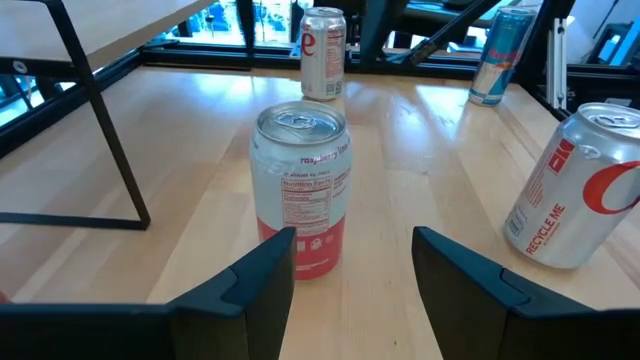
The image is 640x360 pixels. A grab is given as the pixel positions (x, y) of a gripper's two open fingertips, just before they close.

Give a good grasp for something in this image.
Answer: [[232, 166], [365, 165]]

